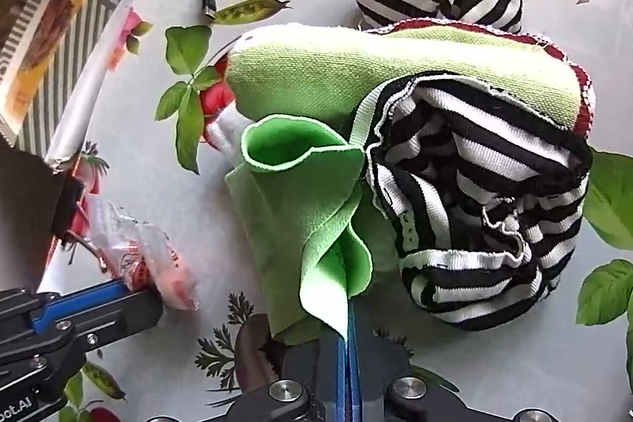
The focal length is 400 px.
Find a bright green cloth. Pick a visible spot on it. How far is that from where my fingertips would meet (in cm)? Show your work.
Where the fingertips would meet: pixel (341, 315), depth ≈ 12.9 cm
Bright green cloth: pixel (297, 189), depth ≈ 10.4 cm
Ahead = object depth − fingertip depth = 10.4 − 12.9 = -2.5 cm
Right of the fingertips ≈ -1.2 cm
Down from the fingertips ≈ -4.0 cm
Straight-line distance = √(ahead² + right² + down²) = √((-2.5)² + (-1.2)² + (-4.0)²) = 4.9 cm
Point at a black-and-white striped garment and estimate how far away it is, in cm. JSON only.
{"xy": [478, 183], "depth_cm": 10.1}
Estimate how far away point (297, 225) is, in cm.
10.8
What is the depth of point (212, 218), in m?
0.197
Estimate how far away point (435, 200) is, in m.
0.103
